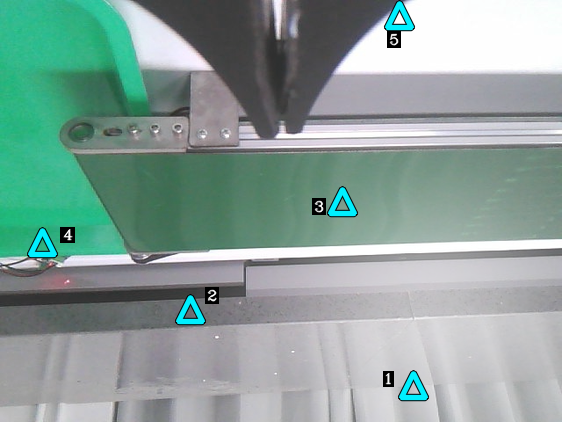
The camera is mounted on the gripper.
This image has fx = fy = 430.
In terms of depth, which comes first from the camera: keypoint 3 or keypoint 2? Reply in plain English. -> From the camera's viewpoint, the closer of keypoint 3 and keypoint 2 is keypoint 3.
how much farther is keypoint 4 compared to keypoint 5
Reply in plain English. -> Measured from the camera, keypoint 4 sits behind keypoint 5 by 194 millimeters.
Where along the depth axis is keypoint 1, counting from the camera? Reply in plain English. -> From where the picture was taken, keypoint 1 is about 1093 millimeters away.
